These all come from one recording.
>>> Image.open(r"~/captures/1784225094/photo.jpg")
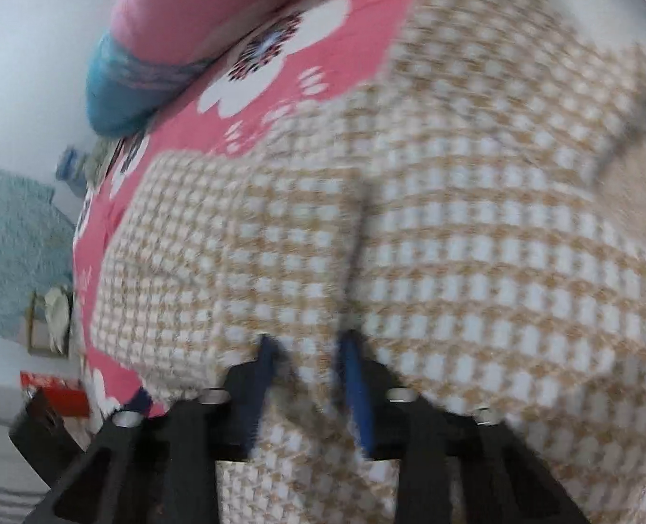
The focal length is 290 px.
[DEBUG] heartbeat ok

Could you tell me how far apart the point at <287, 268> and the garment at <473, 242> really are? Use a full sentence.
The estimated distance from the garment at <473, 242> to the point at <287, 268> is 7.2 cm.

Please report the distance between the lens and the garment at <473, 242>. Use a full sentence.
The camera is separated from the garment at <473, 242> by 8.9 cm.

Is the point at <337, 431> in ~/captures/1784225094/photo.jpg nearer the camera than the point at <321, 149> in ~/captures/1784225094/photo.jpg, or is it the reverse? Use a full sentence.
Of the point at <337, 431> in ~/captures/1784225094/photo.jpg and the point at <321, 149> in ~/captures/1784225094/photo.jpg, nearest the camera position is the point at <337, 431> in ~/captures/1784225094/photo.jpg.

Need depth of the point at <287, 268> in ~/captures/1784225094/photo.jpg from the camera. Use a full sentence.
The camera sees the point at <287, 268> in ~/captures/1784225094/photo.jpg at a depth of 11.8 cm.

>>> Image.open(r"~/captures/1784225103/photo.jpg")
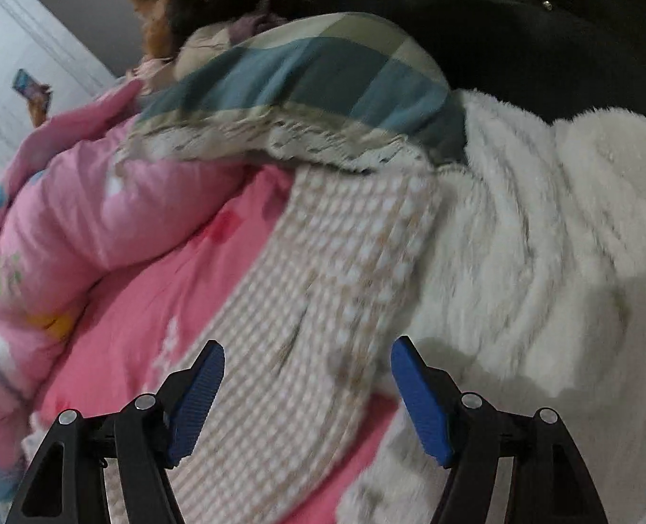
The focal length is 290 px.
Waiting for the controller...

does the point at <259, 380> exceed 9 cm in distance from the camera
yes

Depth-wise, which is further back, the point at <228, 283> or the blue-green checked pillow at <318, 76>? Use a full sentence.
Out of the point at <228, 283> and the blue-green checked pillow at <318, 76>, the one further from the camera is the point at <228, 283>.

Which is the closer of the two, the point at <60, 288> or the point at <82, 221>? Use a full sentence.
Of the point at <60, 288> and the point at <82, 221>, the one in front from the camera's view is the point at <82, 221>.

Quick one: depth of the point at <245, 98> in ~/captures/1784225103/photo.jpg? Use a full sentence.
The distance from the camera to the point at <245, 98> in ~/captures/1784225103/photo.jpg is 14.5 cm.

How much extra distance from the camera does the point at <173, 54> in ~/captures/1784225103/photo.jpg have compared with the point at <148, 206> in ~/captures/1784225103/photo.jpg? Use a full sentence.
Taking the point at <148, 206> in ~/captures/1784225103/photo.jpg as the reference, the point at <173, 54> in ~/captures/1784225103/photo.jpg is farther away by 16.7 cm.

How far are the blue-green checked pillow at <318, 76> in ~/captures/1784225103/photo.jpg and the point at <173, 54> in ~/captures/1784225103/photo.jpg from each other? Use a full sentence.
The segment joining the blue-green checked pillow at <318, 76> in ~/captures/1784225103/photo.jpg and the point at <173, 54> in ~/captures/1784225103/photo.jpg has a length of 54.7 cm.

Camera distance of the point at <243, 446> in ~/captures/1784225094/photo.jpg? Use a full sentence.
The camera is separated from the point at <243, 446> in ~/captures/1784225094/photo.jpg by 6.0 cm.

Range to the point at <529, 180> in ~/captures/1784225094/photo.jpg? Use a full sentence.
The point at <529, 180> in ~/captures/1784225094/photo.jpg is at a depth of 8.1 cm.

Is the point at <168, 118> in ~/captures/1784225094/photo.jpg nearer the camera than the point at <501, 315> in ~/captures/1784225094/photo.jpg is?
no

